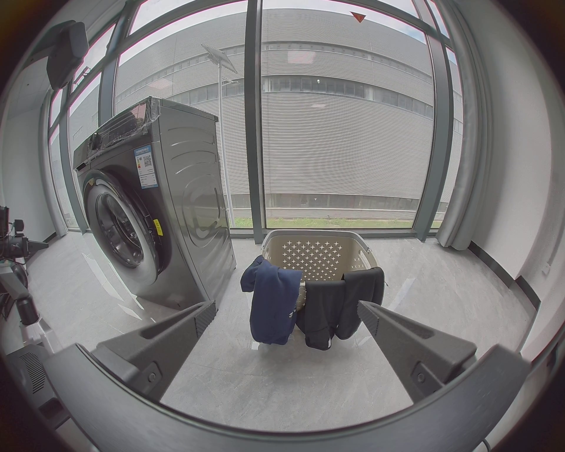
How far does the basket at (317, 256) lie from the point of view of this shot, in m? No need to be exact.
It's roughly 0.66m from the lens.
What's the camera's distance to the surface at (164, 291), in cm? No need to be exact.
Estimated at 53cm.
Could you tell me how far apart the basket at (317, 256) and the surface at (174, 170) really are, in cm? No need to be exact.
Best guess: 62cm.
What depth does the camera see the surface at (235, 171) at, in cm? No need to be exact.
Roughly 104cm from the viewpoint.
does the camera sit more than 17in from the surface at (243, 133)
Yes.
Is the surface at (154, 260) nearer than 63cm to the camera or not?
Yes.
